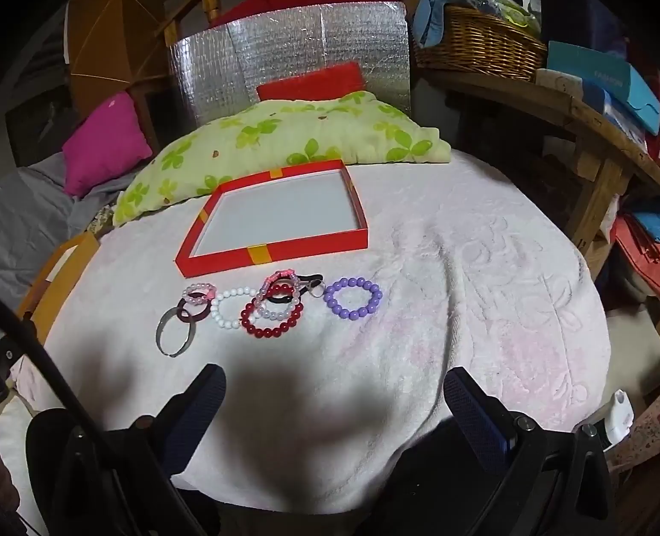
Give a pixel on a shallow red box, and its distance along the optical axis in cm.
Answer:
(280,249), 32.3 cm

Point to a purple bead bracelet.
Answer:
[353,297]

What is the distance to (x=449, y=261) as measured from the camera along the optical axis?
297 millimetres

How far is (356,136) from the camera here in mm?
524

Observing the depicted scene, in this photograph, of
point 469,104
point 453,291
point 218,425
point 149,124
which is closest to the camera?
point 218,425

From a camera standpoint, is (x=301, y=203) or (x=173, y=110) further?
(x=173, y=110)

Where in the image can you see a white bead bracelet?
(232, 309)

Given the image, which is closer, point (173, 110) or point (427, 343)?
point (427, 343)

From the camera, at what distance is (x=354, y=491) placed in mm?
154

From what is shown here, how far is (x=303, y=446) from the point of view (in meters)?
0.179

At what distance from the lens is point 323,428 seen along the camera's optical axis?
188 millimetres

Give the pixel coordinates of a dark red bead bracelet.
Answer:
(271,318)

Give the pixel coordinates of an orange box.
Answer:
(78, 249)

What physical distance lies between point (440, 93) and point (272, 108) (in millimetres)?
733

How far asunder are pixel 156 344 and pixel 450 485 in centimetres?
33.8

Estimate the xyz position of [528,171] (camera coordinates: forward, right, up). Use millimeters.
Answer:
(680, 687, 355)

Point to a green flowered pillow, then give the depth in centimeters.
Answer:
[285,134], 52.6 centimeters

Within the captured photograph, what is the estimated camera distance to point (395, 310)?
25.9 centimetres

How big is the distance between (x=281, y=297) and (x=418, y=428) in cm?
19.7

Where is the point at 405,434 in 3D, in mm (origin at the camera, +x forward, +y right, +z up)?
(179, 63, -136)

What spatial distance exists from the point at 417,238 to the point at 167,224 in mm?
500

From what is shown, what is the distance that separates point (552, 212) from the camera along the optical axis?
0.578 metres

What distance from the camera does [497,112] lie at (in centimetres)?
76.8
